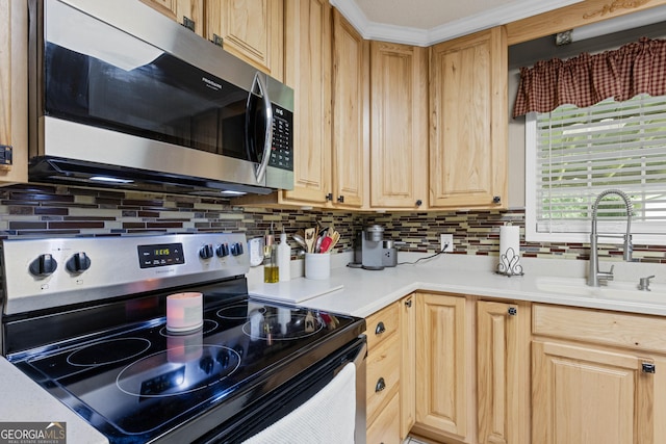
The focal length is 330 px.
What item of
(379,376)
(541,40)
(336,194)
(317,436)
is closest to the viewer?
(317,436)

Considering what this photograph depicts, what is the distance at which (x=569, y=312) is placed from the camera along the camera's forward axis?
55.9 inches

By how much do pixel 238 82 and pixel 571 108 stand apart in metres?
1.95

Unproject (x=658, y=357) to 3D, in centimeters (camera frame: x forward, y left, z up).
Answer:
(129, -125, -52)

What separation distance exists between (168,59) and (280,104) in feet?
1.55

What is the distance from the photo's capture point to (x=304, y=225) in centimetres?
199

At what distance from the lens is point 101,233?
1027 mm

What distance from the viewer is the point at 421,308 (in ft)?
5.69

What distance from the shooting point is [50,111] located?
666mm

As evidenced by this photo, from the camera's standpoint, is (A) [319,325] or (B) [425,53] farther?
(B) [425,53]

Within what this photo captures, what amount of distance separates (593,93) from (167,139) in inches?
84.4

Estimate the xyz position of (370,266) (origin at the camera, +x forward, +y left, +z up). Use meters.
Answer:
(2.16, -0.24, -0.29)

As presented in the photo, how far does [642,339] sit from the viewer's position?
1302mm

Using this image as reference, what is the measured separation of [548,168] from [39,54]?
7.69ft

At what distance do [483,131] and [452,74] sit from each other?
396 mm

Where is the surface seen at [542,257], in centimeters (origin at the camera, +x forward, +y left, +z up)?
(199, -125, -21)

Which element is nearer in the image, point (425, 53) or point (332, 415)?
point (332, 415)

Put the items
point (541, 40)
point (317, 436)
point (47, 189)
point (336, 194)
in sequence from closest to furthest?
point (317, 436) → point (47, 189) → point (336, 194) → point (541, 40)

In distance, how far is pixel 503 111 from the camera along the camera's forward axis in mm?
1864

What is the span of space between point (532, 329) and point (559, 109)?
4.43 feet

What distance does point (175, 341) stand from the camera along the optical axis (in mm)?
891

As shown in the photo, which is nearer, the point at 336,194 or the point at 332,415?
the point at 332,415

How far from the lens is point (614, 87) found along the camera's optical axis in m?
1.76
